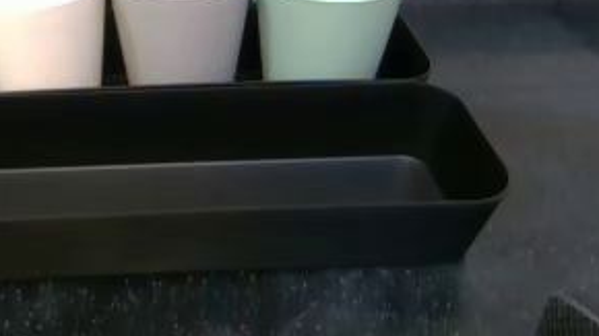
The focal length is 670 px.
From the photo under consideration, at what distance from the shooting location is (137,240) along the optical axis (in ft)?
0.87

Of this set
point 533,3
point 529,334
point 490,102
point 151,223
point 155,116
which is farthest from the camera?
point 533,3

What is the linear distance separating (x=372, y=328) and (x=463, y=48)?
247 mm

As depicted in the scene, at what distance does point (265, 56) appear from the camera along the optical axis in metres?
0.36

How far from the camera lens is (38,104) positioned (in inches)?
12.17

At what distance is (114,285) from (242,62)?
158 mm

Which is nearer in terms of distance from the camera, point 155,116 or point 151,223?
point 151,223

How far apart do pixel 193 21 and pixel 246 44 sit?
6.4 cm

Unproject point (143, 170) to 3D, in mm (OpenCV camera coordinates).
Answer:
(-81, 1, 339)

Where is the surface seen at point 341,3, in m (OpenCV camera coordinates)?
(0.019, -0.078, 0.319)

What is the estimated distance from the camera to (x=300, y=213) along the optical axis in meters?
0.27

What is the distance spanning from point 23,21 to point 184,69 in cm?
8.5

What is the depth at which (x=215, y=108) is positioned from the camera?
0.33 metres

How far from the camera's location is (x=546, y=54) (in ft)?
1.54

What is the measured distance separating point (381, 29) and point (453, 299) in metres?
0.13

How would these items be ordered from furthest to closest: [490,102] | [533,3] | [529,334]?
[533,3] > [490,102] > [529,334]

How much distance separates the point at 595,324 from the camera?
9.5 cm

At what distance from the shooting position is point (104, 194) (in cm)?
32.3

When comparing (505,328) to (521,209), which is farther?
(521,209)

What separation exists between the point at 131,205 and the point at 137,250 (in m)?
0.05

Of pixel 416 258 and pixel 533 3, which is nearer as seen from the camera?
pixel 416 258

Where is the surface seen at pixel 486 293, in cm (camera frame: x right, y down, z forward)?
(7.6, 5.2, 30.3)

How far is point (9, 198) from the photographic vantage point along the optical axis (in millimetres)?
313
